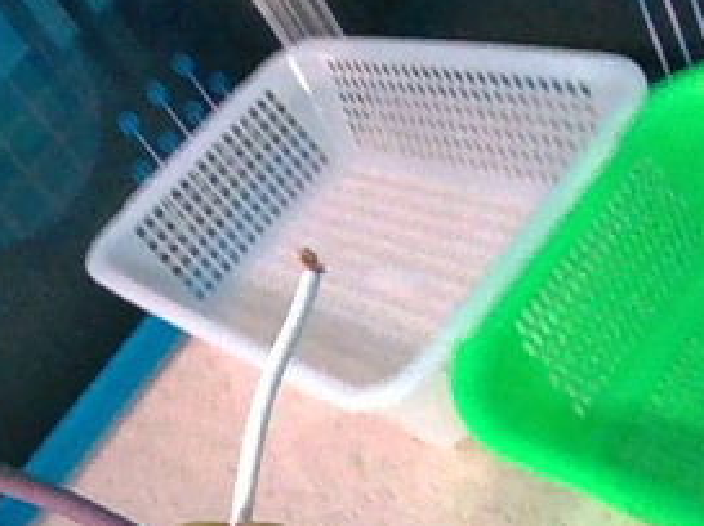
(1) Quick one: how much further out is pixel (465, 19) than pixel (501, 65) in cm? Digits only.
Solution: 16.0
(2) Where along the depth axis is pixel (558, 243), counting from the camera in cm? Digits only.
Solution: 53.6
(3) Estimate depth: pixel (385, 50). Answer in cm. Digits only.
Solution: 74.0
(4) Pixel (406, 274) is how far from the camera in cm? Digits only.
Solution: 71.5
